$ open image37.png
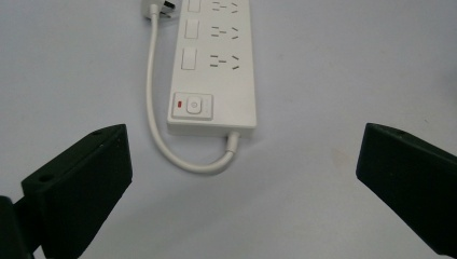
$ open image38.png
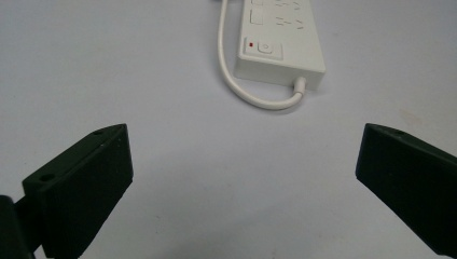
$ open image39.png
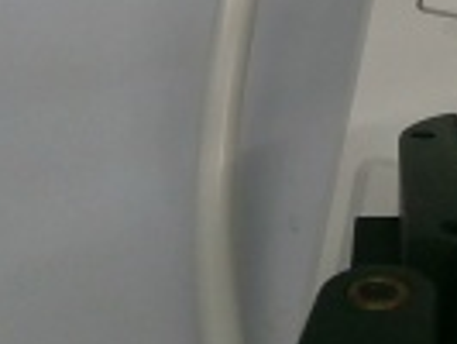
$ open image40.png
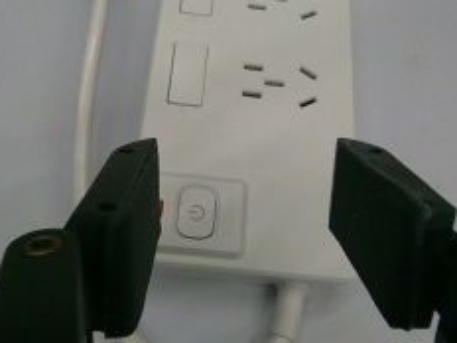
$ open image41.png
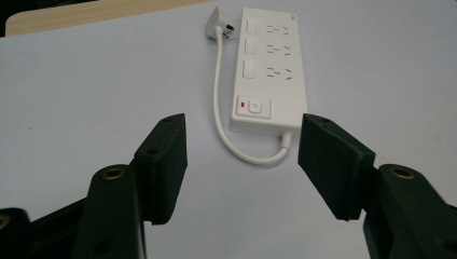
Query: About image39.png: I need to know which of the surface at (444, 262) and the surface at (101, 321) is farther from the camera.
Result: the surface at (101, 321)
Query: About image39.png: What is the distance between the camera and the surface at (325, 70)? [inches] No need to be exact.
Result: around 6 inches
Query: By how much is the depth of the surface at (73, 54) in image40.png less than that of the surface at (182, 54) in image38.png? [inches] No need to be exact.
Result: 2 inches
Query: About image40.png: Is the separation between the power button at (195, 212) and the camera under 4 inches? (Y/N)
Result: N
